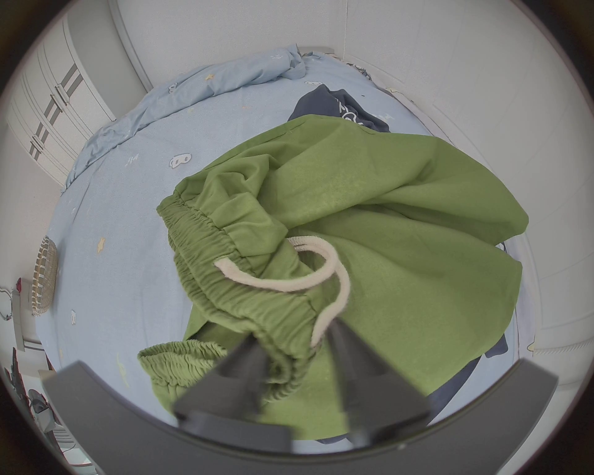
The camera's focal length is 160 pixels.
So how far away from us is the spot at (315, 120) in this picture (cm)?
16.2 cm.
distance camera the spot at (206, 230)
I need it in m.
0.098 m.
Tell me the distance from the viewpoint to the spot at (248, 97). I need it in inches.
12.8 in.
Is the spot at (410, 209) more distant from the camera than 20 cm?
No.
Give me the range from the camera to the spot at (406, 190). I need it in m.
0.113 m.
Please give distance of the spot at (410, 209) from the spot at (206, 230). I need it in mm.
166 mm.
